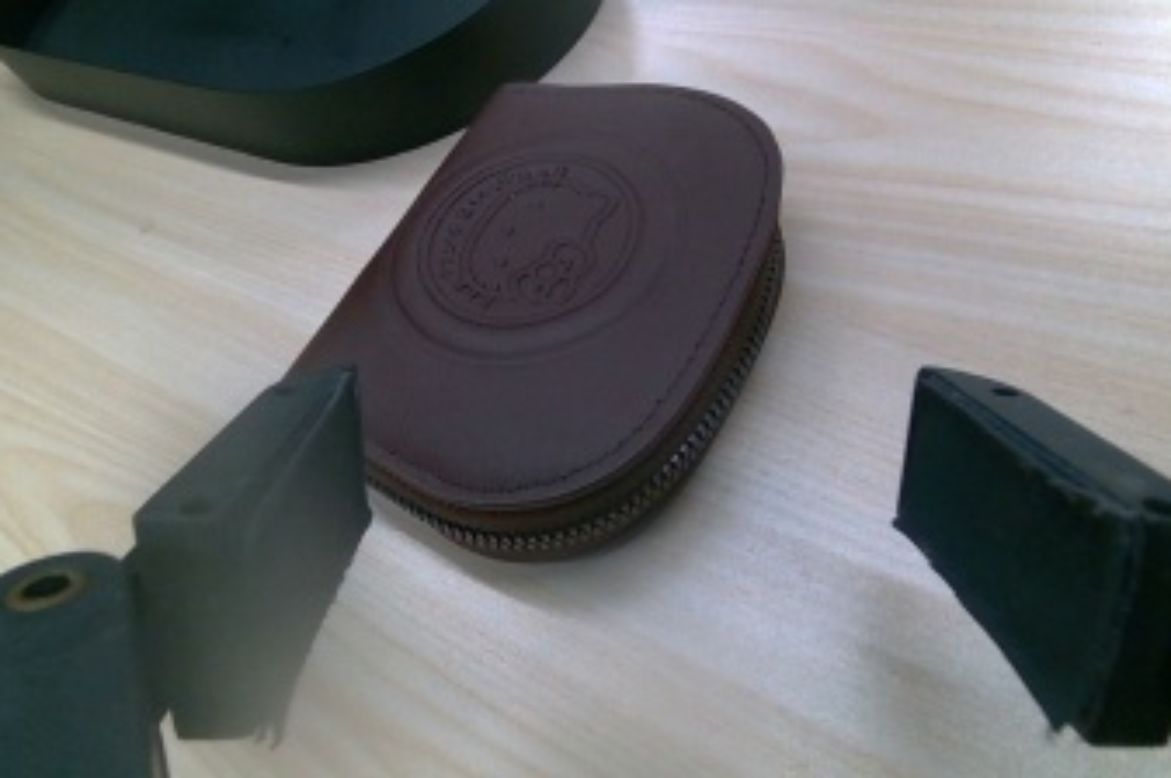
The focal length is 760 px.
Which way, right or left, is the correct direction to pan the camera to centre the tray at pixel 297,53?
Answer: left
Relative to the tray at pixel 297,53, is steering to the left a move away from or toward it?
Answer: toward
